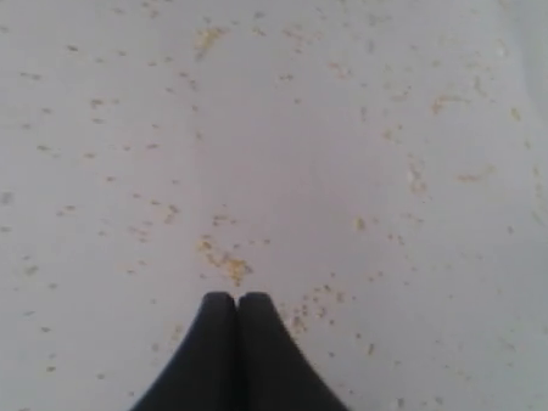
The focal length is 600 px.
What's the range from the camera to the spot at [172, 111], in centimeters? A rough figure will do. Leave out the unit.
22
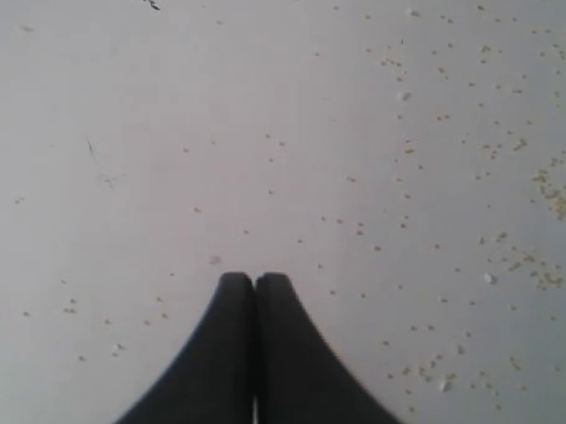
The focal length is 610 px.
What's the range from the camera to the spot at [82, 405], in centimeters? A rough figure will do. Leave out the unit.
25
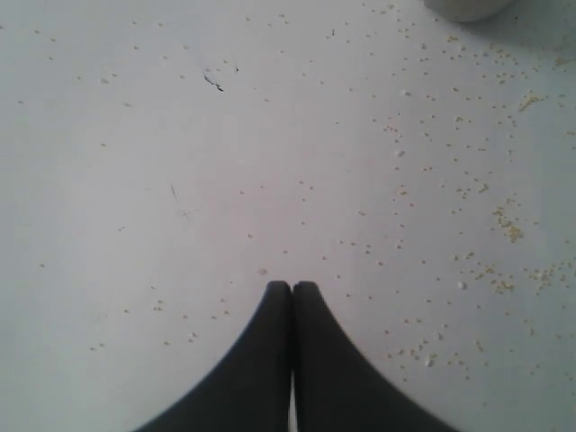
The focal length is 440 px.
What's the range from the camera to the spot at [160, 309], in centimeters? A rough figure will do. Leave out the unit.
25
